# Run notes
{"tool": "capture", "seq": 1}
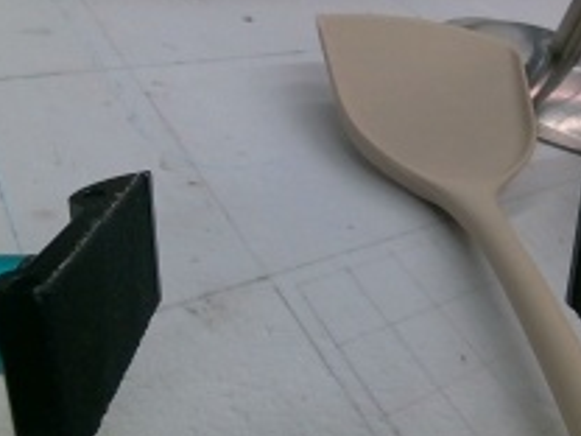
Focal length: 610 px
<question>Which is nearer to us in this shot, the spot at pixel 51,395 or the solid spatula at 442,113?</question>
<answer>spot at pixel 51,395</answer>
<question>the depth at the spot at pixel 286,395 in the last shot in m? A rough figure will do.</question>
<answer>0.16</answer>
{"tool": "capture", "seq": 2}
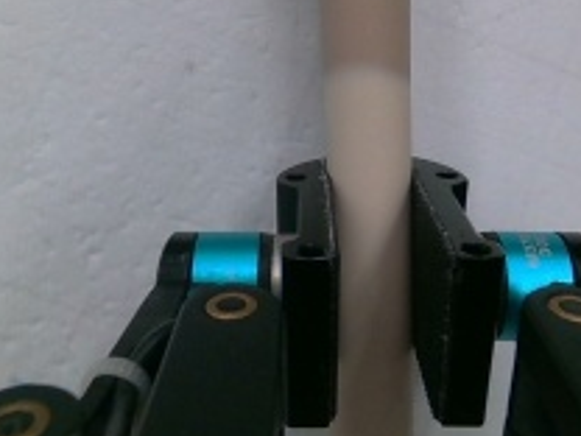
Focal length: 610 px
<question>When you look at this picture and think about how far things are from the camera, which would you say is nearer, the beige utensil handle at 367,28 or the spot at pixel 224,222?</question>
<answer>beige utensil handle at 367,28</answer>
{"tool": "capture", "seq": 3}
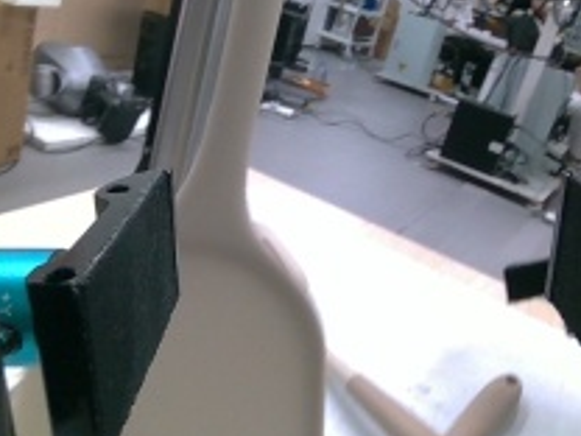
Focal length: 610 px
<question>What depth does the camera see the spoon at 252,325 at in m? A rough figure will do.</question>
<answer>0.18</answer>
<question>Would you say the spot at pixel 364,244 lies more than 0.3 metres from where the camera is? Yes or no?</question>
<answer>yes</answer>
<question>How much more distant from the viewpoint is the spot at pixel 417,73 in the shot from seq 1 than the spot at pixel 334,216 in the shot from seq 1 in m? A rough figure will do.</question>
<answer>0.05</answer>
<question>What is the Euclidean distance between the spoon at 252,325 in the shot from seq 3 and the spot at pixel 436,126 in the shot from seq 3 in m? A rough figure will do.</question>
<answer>3.64</answer>
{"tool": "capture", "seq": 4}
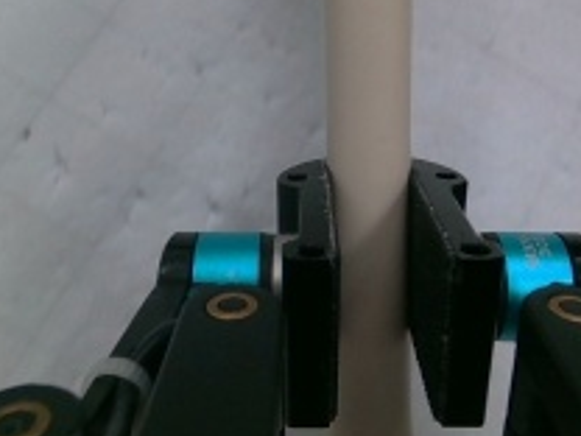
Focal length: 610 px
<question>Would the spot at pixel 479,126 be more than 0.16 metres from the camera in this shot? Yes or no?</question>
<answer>no</answer>
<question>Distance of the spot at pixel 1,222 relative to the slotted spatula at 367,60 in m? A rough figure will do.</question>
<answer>0.08</answer>
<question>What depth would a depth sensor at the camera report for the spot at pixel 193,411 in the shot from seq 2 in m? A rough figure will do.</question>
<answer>0.06</answer>
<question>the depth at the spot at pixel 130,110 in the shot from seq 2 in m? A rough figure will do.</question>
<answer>0.12</answer>
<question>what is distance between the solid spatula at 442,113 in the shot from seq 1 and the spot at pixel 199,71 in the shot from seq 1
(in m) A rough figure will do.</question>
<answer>0.11</answer>
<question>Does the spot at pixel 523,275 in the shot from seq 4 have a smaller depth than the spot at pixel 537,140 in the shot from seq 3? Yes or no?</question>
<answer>yes</answer>
